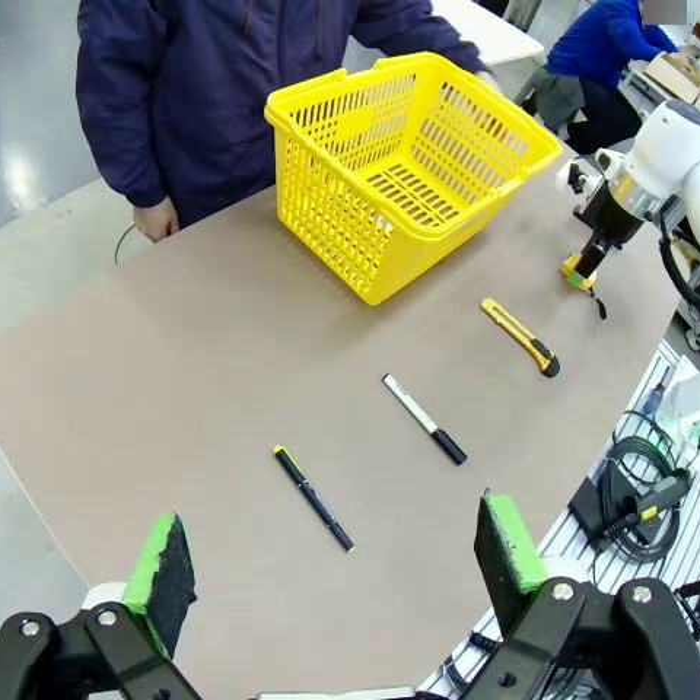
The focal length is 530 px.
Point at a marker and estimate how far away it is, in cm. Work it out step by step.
Position in the image: (439, 436)
Endpoints: (383, 377), (464, 462)
Apparent size = sqrt((464 - 383)**2 + (462 - 377)**2) = 117 px
True size ~ 13.7 cm
Depth = focal length * true size / apparent size = 530 * 13.7 / 117 = 62.1 cm
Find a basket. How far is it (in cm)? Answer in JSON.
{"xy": [401, 153], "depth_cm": 81.5}
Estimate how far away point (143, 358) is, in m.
0.577
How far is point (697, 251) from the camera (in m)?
2.054
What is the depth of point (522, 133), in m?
0.651
